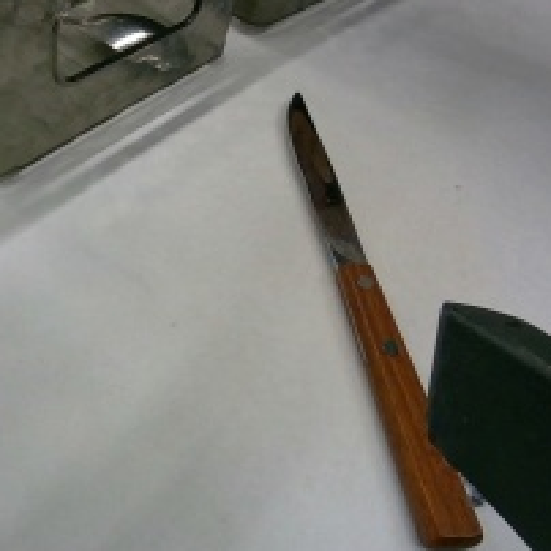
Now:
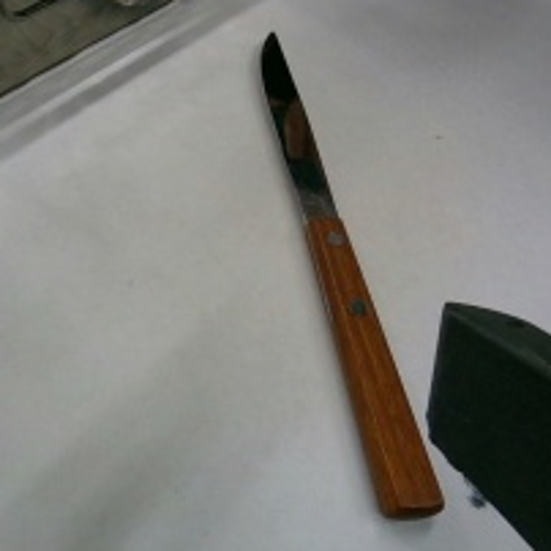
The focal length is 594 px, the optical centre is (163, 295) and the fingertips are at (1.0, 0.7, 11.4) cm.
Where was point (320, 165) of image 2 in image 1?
[347, 213]
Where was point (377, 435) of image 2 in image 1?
[414, 467]
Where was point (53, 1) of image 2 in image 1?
[98, 68]
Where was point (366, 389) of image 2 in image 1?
[402, 424]
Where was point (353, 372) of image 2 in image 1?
[387, 408]
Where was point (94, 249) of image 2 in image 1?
[137, 292]
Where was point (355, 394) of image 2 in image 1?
[391, 428]
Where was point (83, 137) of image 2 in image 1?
[125, 189]
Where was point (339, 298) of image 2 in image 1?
[371, 338]
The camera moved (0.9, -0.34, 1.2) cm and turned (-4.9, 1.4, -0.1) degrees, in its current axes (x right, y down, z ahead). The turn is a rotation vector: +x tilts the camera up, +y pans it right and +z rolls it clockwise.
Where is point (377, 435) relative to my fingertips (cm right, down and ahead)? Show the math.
Same point in image 1: (414, 467)
Lens distortion: small, but the point shifts too little to triangulate reliably
Depth ≈ 16.3 cm
Right of the camera = (x − centre x) × depth / focal length = (377 − 163) × 16.3 / 594 = 5.9 cm
Down from the camera = (y − centre y) × depth / focal length = (435 − 295) × 16.3 / 594 = 3.8 cm
Offset = (right, down, depth) − fingertips = (5.9, 3.8, 16.3) − (1.0, 0.7, 11.4) = (4.9, 3.1, 4.9) cm
Between the fingers? no
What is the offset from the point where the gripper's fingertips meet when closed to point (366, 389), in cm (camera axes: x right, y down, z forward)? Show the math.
Same point in image 1: (402, 424)
Lens distortion: small, but the point shifts too little to triangulate reliably
Depth ≈ 17.0 cm
Right of the camera = (x − centre x) × depth / focal length = (366 − 163) × 17.0 / 594 = 5.8 cm
Down from the camera = (y − centre y) × depth / focal length = (389 − 295) × 17.0 / 594 = 2.7 cm
Offset = (right, down, depth) − fingertips = (5.8, 2.7, 17.0) − (1.0, 0.7, 11.4) = (4.8, 2.0, 5.6) cm
Between the fingers? no
